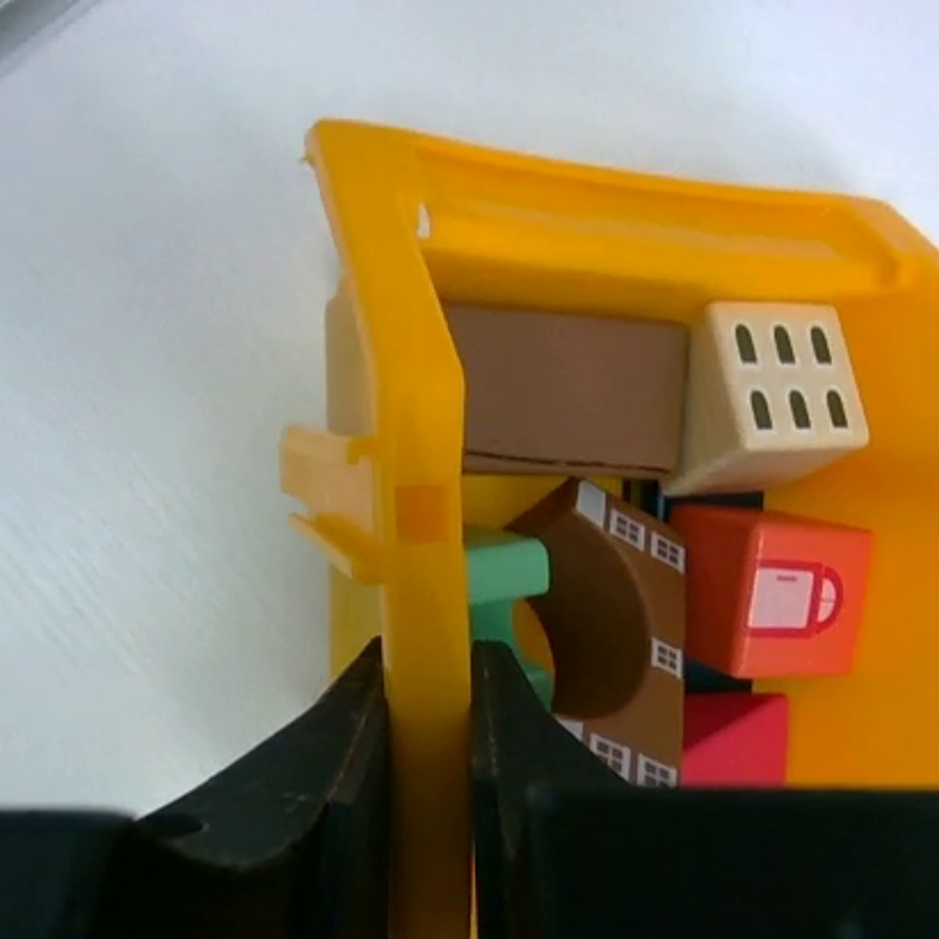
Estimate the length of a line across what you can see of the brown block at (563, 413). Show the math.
Actual span ≈ 3.3 cm
Opposite edges: (562, 472), (567, 314)
Apparent span = √((567 - 562)² + (472 - 314)²) = 158 px
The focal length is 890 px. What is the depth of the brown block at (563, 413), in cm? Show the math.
Distance = focal length × actual span / apparent span = 890 × 3.3 / 158 = 18.6 cm
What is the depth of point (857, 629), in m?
0.205
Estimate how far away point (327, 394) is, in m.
0.221
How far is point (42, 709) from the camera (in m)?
0.226
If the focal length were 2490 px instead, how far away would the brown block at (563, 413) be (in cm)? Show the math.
Distance = focal length × actual span / apparent span = 2490 × 3.3 / 158 = 52.0 cm
